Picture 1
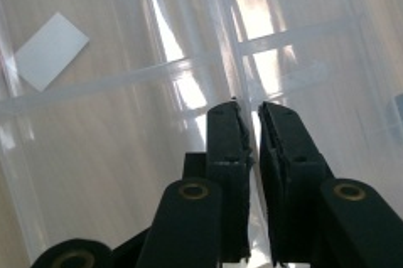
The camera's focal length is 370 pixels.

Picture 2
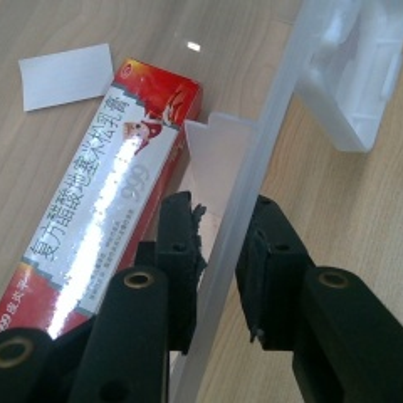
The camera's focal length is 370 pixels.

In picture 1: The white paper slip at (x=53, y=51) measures 31 mm across.
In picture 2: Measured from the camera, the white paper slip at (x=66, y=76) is 207 mm away.
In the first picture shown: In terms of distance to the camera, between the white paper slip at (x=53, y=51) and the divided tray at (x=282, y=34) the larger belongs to the divided tray.
